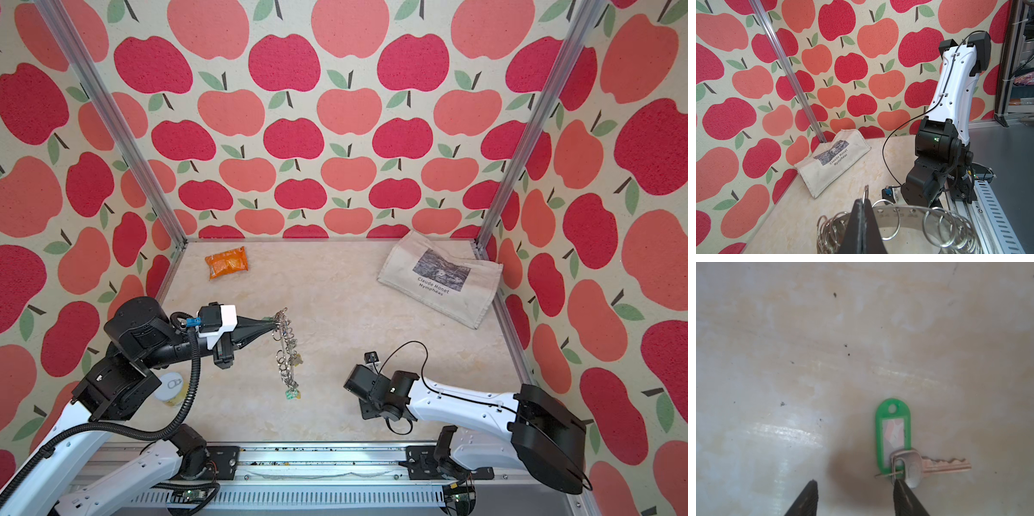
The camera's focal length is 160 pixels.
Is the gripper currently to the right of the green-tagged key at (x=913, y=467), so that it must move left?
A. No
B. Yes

A.

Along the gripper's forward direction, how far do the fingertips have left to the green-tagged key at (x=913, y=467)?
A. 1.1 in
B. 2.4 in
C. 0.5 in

C.

